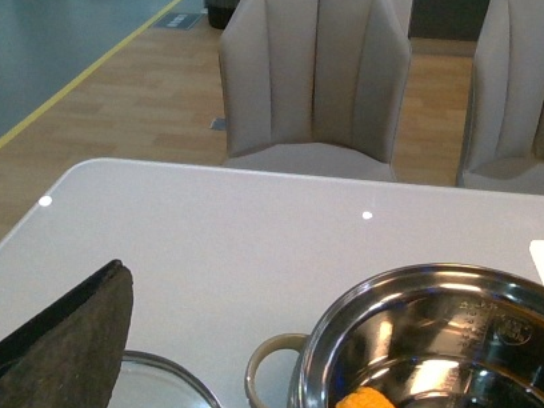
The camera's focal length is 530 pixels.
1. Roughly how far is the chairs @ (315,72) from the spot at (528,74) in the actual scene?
53.9 centimetres.
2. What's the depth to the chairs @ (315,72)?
139.8 centimetres.
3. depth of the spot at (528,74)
127.0 centimetres.
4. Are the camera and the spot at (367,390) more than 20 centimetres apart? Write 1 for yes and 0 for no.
1
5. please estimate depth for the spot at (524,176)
135.2 centimetres.
